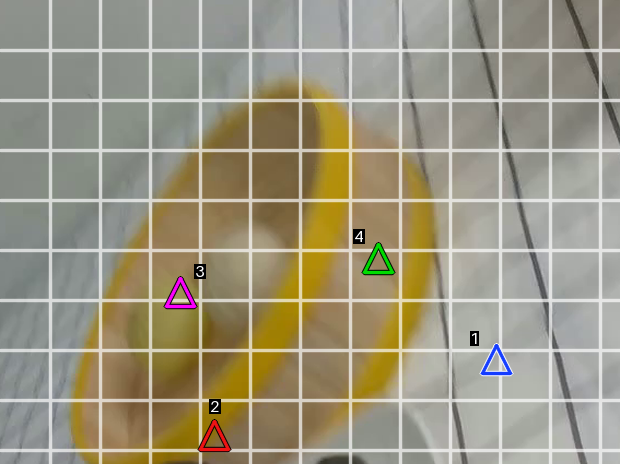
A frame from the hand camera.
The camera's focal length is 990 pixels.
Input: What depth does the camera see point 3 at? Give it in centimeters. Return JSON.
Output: {"estimate_cm": 50.0}
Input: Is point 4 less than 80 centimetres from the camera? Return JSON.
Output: {"estimate": true}
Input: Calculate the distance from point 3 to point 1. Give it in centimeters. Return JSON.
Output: {"estimate_cm": 19.2}
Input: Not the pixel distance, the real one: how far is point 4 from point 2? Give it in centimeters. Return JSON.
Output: {"estimate_cm": 10.1}
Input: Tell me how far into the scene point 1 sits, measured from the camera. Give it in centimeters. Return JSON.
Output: {"estimate_cm": 36.2}
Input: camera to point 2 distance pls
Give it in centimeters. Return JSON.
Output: {"estimate_cm": 41.0}
